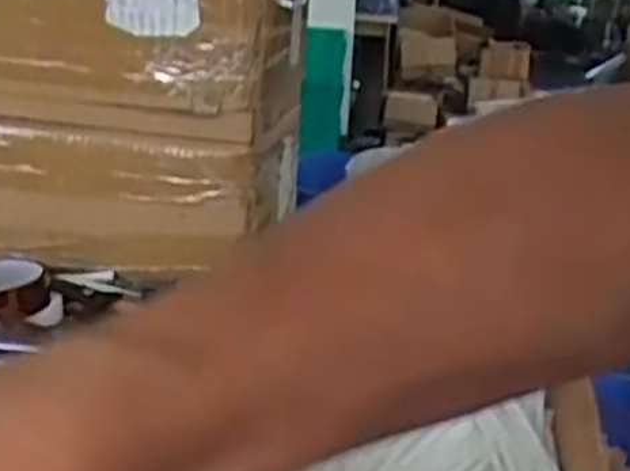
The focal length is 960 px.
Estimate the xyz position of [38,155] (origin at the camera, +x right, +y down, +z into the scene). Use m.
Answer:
(-0.305, -0.089, 1.075)

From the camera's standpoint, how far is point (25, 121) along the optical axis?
1075 mm

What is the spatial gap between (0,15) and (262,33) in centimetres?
28.4

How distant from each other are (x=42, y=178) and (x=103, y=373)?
37.23 inches

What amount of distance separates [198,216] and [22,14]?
28.5 cm

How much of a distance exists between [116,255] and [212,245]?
111 millimetres

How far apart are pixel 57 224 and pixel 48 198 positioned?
0.031 m

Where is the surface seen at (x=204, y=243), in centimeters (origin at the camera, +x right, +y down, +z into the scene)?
(-12.4, 0.9, 107.8)

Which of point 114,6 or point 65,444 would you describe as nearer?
point 65,444

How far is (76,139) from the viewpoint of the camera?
1069 millimetres

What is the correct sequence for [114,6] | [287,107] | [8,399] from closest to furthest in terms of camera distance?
1. [8,399]
2. [114,6]
3. [287,107]

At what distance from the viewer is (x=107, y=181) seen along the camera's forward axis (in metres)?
1.071

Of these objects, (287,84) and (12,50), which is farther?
(287,84)

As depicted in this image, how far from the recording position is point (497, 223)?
0.219 meters

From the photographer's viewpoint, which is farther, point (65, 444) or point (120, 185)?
point (120, 185)

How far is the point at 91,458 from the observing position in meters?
0.168

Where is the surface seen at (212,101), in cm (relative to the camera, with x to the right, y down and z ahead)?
(-10.9, -14.3, 102.8)

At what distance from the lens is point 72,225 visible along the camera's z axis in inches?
42.59

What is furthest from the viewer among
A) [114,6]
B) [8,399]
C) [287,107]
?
[287,107]

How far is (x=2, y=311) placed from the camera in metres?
0.915

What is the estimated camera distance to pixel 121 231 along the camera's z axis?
3.542 ft

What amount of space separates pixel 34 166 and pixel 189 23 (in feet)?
0.782

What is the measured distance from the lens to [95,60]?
104.3cm
